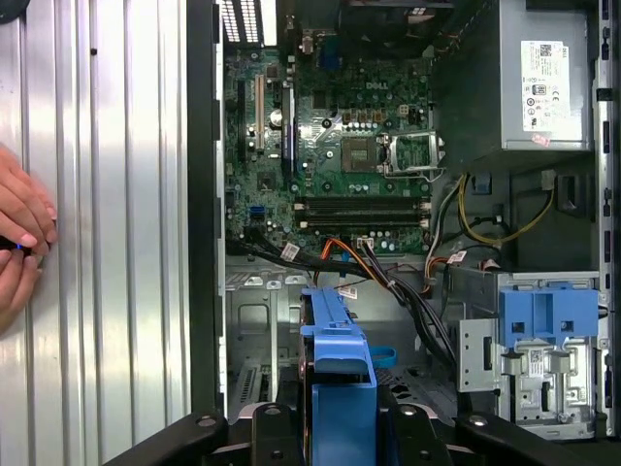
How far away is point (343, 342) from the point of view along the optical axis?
13.5 centimetres

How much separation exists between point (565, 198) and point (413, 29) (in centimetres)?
20.6

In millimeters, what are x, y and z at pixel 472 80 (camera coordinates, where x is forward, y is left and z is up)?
(374, -160, 156)

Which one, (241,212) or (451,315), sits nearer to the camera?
(451,315)

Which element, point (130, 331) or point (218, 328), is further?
point (130, 331)

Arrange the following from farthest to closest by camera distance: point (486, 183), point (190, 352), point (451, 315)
1. point (486, 183)
2. point (451, 315)
3. point (190, 352)

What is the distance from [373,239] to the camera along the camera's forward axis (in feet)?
1.444

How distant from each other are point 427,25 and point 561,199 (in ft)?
0.650

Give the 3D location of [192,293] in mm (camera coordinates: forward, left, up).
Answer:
(293, 89, -42)

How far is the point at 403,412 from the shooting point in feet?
0.367

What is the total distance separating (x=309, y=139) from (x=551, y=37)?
252 mm

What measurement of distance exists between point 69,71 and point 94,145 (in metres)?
0.094

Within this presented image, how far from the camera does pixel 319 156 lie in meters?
0.458

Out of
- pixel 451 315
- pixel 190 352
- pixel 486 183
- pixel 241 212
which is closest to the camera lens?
pixel 190 352

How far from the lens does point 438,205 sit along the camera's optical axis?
0.476m

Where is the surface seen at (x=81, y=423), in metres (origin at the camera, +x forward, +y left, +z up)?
(0.455, 0.273, -0.222)

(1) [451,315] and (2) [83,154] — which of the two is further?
(2) [83,154]

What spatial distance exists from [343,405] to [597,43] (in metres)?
0.376

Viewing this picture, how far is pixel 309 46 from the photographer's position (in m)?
0.430

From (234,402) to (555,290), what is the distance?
0.298m

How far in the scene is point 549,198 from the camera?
1.316 ft

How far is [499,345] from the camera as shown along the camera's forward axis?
0.322m

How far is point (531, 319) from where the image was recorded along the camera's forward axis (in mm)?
314
